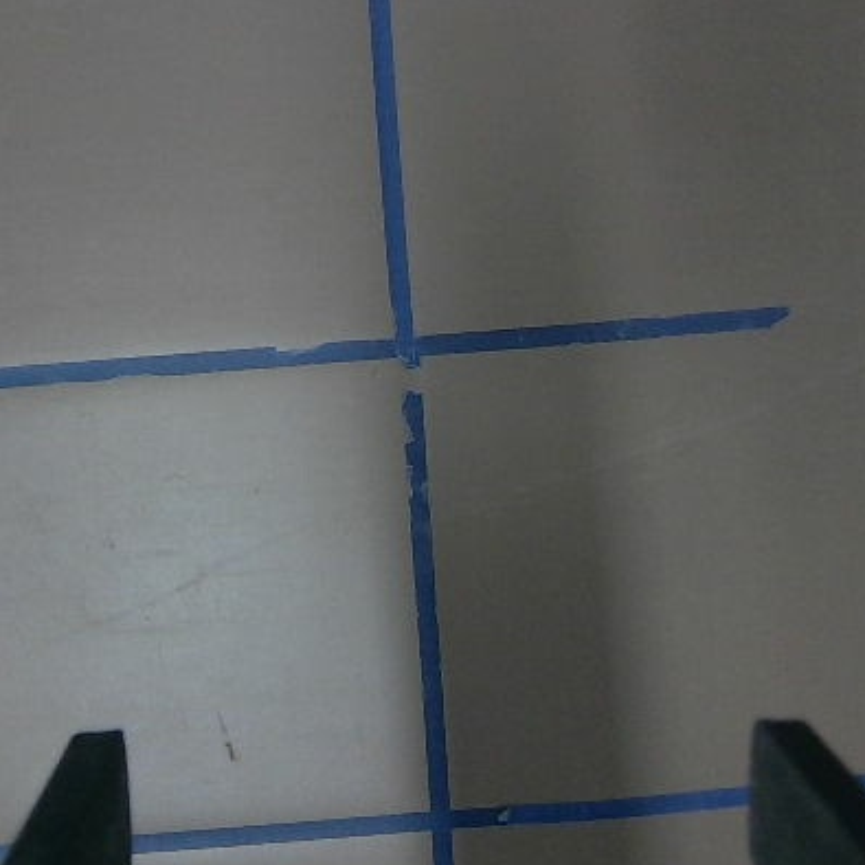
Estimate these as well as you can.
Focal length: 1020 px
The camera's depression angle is 81 degrees.
